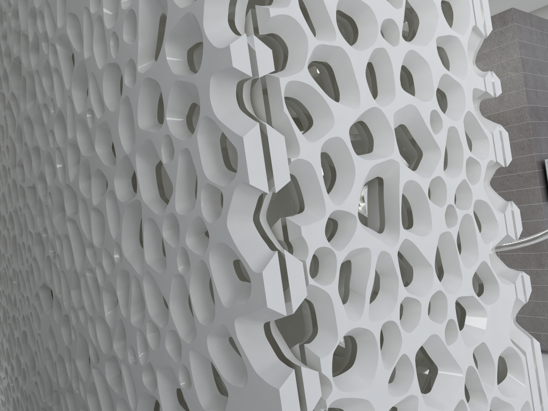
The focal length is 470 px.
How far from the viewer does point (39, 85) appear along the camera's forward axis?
2332mm

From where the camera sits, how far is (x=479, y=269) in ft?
5.47

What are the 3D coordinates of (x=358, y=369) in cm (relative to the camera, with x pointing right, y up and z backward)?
(22, -43, -124)

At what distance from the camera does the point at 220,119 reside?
1110 millimetres

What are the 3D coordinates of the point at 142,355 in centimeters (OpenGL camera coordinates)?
(-46, -52, -166)

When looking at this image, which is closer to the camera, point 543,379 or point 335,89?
point 335,89

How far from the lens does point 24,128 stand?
2.61 metres

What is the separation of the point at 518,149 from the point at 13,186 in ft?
12.4

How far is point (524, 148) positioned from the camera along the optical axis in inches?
152

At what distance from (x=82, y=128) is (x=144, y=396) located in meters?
1.06

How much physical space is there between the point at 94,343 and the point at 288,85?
1.48 metres

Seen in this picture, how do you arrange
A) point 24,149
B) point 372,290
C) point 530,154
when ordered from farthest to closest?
1. point 530,154
2. point 24,149
3. point 372,290

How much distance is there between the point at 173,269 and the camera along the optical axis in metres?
1.37

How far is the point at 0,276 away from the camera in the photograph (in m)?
3.79

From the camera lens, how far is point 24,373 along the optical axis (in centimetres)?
343

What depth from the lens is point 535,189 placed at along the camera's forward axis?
3.84 m

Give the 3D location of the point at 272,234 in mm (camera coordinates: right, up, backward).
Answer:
(-3, -71, -1183)

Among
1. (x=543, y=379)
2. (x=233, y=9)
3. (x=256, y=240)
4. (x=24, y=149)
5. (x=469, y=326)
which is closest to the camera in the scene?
(x=256, y=240)

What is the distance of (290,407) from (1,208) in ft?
10.1

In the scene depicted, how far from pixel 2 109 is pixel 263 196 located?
2576 mm

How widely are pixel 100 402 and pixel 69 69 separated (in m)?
1.43

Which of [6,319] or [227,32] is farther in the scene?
[6,319]

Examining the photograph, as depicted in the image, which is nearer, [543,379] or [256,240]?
[256,240]
